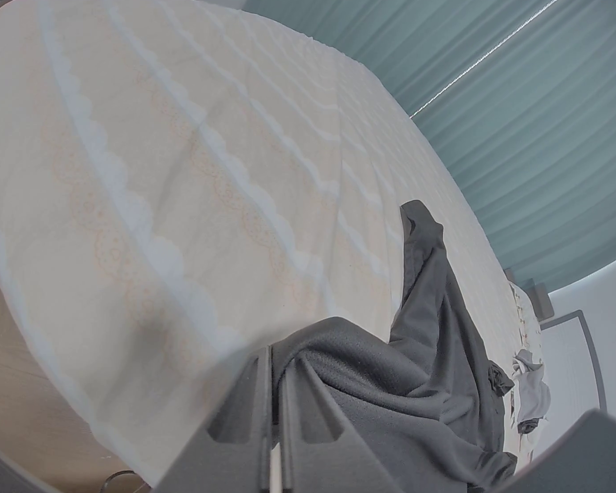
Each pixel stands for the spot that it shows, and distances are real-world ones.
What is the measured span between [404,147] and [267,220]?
0.536 m

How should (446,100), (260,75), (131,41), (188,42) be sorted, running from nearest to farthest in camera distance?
(131,41) < (188,42) < (260,75) < (446,100)

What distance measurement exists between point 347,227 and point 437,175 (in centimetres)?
68.3

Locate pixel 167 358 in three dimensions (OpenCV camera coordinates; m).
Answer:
(-0.061, 0.051, 0.085)

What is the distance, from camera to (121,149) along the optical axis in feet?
0.318

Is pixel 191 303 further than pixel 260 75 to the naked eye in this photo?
No

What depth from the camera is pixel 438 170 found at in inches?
32.53

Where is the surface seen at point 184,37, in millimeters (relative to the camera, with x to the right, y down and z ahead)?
(-125, -227, 168)

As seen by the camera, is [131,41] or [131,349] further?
[131,41]

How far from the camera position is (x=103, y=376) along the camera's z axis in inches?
2.64

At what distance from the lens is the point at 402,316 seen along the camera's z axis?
8.17 inches

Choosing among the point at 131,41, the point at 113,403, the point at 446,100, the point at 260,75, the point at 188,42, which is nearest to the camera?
the point at 113,403

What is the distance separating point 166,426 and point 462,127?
177.0 centimetres

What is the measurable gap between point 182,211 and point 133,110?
0.082m

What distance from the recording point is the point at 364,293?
184 millimetres

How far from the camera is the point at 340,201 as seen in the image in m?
0.214

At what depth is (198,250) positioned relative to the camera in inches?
4.35

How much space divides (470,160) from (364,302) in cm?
163.9

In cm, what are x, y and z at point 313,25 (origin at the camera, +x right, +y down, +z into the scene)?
(10.1, -160.6, 127.3)

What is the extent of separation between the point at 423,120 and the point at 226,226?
65.47 inches

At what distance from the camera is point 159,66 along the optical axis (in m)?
0.133

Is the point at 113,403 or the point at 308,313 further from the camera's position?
the point at 308,313

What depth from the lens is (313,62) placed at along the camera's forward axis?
39.6cm
